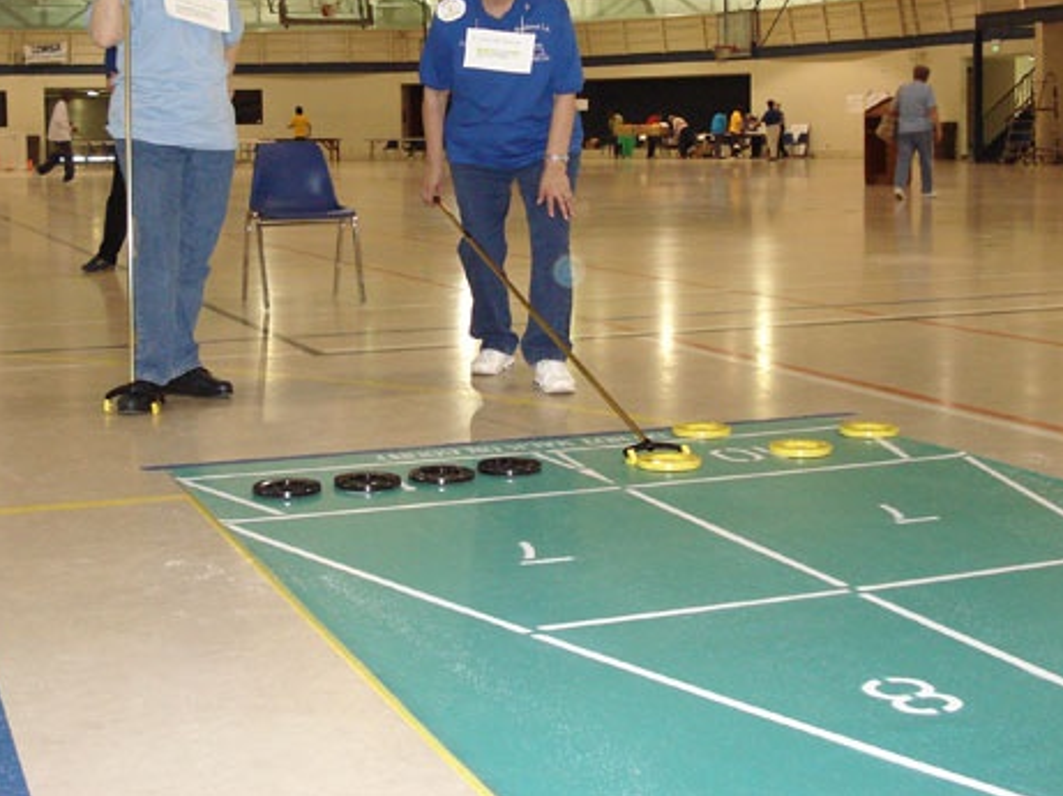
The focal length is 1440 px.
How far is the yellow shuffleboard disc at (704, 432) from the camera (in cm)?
410.9
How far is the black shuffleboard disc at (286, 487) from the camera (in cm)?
351.6
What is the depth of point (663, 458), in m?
3.75
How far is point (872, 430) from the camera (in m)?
4.10
